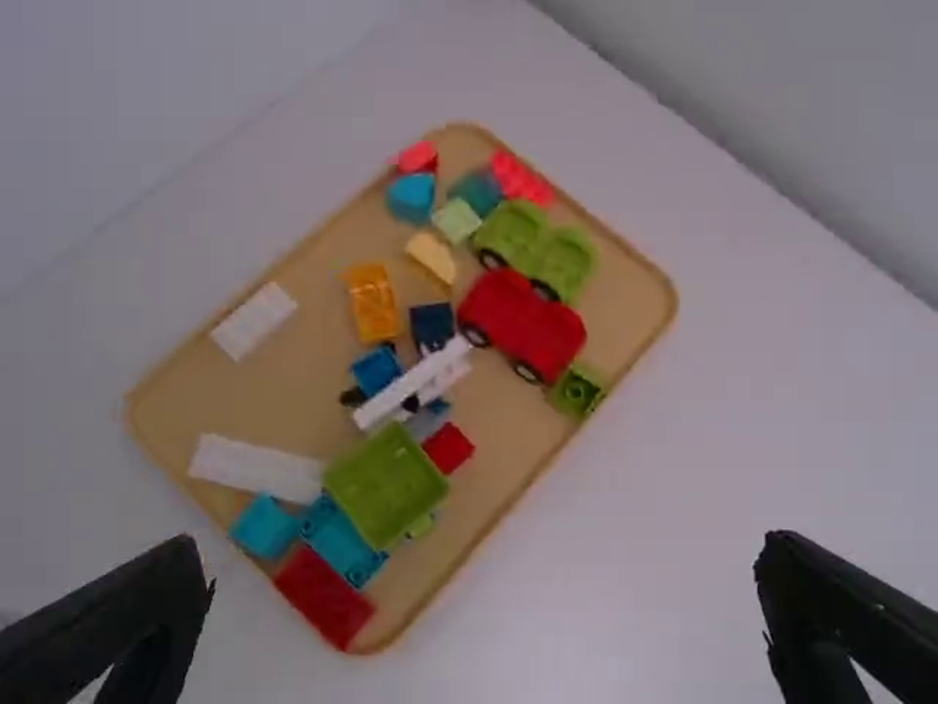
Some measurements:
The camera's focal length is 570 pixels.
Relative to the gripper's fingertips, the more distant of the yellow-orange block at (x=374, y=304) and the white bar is the yellow-orange block.
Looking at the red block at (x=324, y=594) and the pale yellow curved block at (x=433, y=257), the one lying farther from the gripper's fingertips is the pale yellow curved block.
